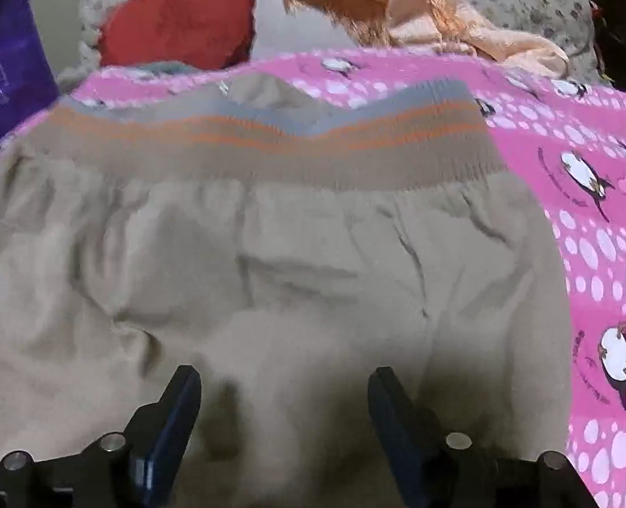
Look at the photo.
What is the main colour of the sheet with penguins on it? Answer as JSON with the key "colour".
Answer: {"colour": "pink"}
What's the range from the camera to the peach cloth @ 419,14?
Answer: About 45.0cm.
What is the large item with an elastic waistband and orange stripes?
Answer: a pair of shorts or trousers
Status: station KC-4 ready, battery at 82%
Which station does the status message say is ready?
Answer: KC-4
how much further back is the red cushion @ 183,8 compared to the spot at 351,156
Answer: About 39.3cm.
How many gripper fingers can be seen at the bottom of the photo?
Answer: There are two gripper fingers.
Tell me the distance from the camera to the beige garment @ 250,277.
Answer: About 15.0cm.
